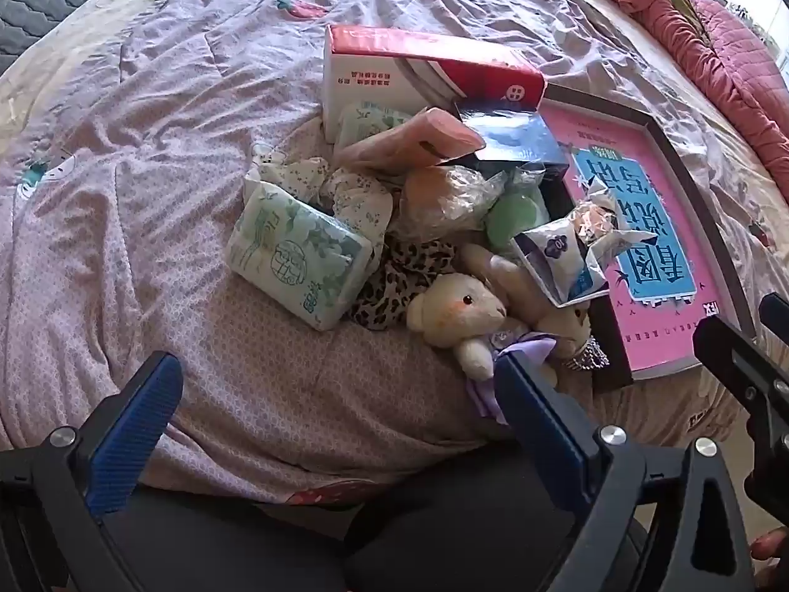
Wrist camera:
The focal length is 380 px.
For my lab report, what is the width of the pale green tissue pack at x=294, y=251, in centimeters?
5
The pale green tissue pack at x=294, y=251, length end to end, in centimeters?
8
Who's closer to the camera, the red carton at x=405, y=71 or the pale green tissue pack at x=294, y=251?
pale green tissue pack
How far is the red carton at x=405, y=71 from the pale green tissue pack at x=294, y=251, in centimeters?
16
